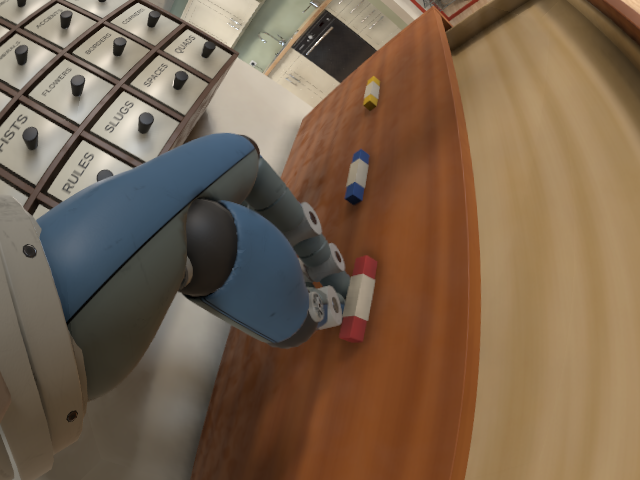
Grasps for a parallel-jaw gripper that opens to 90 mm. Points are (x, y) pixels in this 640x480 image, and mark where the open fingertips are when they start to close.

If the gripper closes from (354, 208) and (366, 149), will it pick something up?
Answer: Yes

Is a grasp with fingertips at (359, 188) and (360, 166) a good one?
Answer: No

